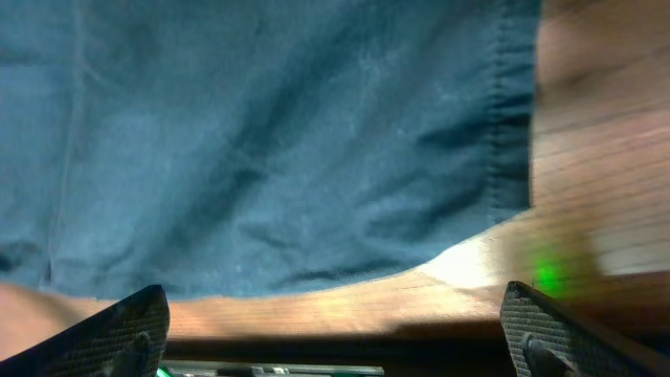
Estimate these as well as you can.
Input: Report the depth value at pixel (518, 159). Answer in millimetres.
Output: Around 124 mm.
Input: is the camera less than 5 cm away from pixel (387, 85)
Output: No
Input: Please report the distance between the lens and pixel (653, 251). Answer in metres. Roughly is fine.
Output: Around 0.13 m.
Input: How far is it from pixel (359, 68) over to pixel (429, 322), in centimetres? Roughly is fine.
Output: Roughly 15 cm in a straight line.
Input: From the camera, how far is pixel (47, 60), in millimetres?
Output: It's roughly 167 mm from the lens.
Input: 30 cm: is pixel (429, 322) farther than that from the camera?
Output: No
